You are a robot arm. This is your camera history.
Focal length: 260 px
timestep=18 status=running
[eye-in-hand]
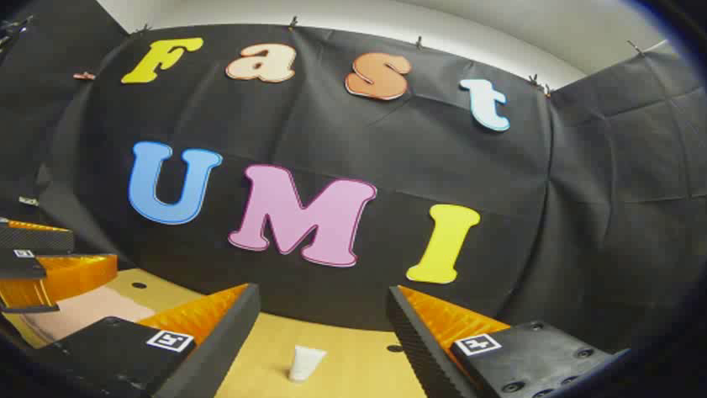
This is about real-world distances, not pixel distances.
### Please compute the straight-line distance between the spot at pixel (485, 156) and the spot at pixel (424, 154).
around 22.7 cm

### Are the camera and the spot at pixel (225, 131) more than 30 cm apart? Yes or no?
yes

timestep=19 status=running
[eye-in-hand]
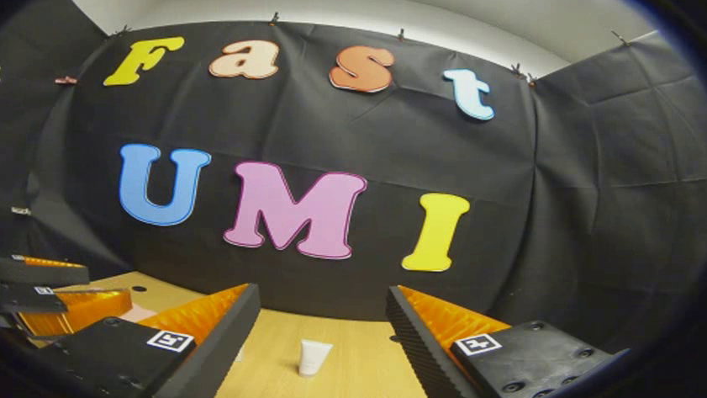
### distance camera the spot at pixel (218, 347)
around 6.9 cm

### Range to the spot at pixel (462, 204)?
around 75.0 cm

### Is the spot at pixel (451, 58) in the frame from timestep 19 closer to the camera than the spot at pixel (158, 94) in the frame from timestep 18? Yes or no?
no

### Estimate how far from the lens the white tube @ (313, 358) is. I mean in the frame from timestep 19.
around 42.3 cm

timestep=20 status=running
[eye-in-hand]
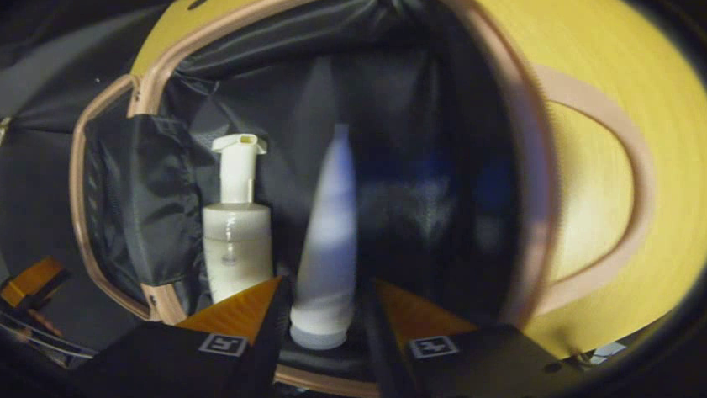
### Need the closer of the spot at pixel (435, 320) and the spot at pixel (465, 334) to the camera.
the spot at pixel (465, 334)

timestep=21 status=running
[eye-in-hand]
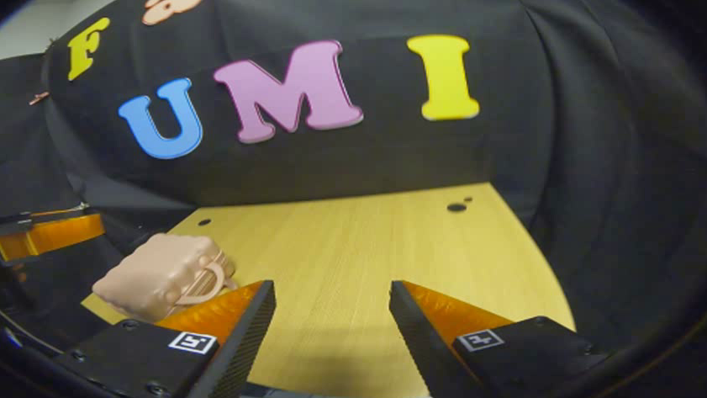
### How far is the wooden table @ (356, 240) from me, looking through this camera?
around 61.7 cm

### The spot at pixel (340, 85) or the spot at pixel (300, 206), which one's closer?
the spot at pixel (340, 85)

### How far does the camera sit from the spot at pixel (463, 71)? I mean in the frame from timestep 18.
around 76.7 cm

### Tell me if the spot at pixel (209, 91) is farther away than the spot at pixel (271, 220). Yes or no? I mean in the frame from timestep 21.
no

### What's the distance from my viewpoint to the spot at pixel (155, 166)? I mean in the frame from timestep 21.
around 71.1 cm

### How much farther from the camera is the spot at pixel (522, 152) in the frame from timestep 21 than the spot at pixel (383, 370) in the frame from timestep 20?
61.3 cm

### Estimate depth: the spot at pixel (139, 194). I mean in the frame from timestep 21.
around 70.1 cm

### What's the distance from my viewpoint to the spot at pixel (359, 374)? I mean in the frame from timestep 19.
around 49.8 cm

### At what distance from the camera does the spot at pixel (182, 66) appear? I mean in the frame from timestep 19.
around 62.5 cm

